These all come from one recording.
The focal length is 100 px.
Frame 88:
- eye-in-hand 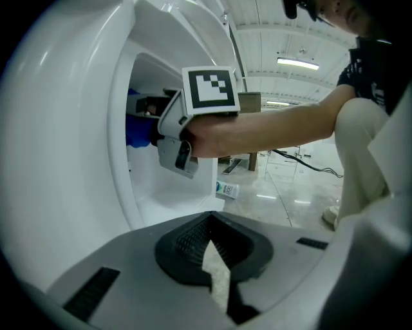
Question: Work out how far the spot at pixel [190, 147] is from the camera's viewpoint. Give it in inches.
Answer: around 5.5 in

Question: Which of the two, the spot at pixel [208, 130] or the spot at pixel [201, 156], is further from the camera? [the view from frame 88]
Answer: the spot at pixel [201, 156]

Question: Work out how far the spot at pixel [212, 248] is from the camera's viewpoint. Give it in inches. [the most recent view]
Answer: around 7.5 in

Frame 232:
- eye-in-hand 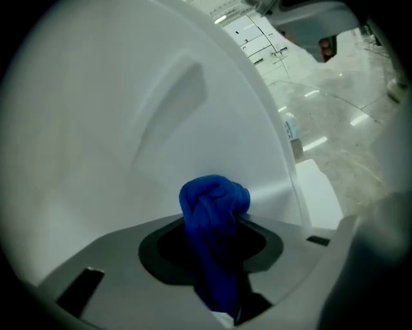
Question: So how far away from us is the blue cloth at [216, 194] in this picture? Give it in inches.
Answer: around 3.3 in

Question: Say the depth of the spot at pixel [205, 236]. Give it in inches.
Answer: around 2.6 in

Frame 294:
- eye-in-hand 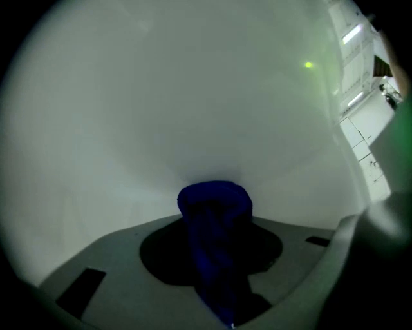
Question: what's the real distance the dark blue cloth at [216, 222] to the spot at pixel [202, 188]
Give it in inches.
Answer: around 1.5 in

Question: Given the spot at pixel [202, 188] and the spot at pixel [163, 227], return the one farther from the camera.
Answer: the spot at pixel [202, 188]

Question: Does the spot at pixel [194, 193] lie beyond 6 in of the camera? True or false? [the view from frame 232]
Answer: false

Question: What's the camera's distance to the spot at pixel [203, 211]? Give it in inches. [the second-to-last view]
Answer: around 2.9 in

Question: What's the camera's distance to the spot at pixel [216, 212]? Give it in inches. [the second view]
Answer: around 2.9 in

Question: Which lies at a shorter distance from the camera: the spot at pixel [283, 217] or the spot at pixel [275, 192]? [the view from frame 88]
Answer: the spot at pixel [283, 217]

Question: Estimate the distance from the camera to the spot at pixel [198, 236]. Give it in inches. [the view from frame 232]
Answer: around 2.6 in

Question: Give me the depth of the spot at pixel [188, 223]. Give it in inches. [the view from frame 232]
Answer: around 2.7 in

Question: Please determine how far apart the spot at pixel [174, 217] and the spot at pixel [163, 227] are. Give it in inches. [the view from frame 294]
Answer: around 1.0 in

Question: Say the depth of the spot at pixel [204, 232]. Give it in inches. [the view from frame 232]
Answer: around 2.7 in

